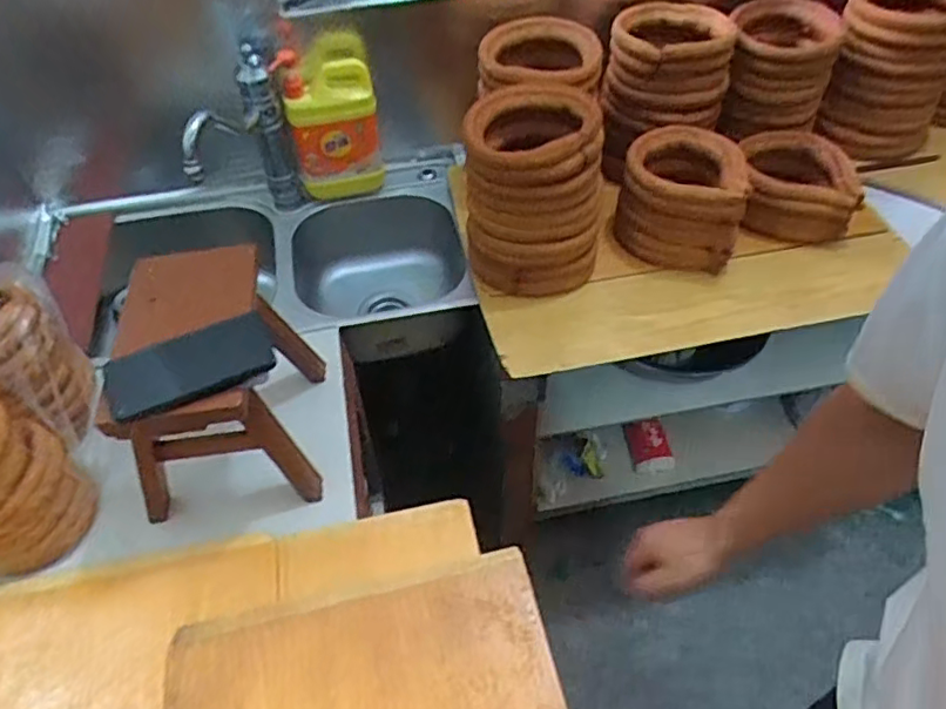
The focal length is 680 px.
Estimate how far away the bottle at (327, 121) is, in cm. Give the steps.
Edges: (326, 61), (355, 196)
True size ≈ 24.1 cm
Size in pixels = sqrt((355 - 326)^2 + (196 - 61)^2) = 138 px
Depth = focal length * true size / size in pixels = 680 * 24.1 / 138 = 118.8 cm
